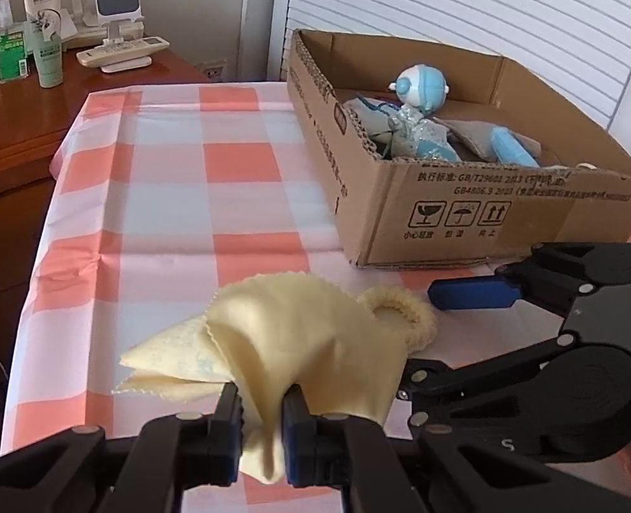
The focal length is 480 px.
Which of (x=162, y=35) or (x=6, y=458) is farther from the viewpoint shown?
(x=162, y=35)

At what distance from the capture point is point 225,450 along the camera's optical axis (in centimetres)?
9.4

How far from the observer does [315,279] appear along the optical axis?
16.6 centimetres

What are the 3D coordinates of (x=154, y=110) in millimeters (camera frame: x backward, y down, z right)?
(-391, -131, -140)

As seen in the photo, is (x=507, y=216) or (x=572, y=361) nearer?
(x=572, y=361)

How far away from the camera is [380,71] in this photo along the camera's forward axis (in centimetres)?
44.4

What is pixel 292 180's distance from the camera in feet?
1.114

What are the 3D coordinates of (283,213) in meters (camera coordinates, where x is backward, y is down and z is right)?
(-0.311, -0.028, -0.020)

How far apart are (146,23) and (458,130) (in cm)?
72.9

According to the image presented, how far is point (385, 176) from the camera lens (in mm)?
233

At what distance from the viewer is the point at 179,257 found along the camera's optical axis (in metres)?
0.264

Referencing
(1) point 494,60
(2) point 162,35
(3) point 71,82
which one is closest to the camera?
(1) point 494,60

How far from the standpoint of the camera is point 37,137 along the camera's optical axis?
43.8 centimetres

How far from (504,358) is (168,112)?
34.1cm

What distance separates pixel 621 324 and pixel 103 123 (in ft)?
1.276

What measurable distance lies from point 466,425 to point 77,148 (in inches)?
13.32

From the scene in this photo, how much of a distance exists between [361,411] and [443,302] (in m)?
0.123

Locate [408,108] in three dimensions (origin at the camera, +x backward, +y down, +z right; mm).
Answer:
(-310, -100, 65)

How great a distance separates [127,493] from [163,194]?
0.264m

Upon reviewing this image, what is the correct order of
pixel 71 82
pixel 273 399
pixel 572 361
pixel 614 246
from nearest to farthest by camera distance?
pixel 273 399
pixel 572 361
pixel 614 246
pixel 71 82

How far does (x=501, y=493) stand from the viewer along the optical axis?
6.4cm

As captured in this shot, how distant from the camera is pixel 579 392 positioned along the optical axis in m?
0.137

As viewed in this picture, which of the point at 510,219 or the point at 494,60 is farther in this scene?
the point at 494,60
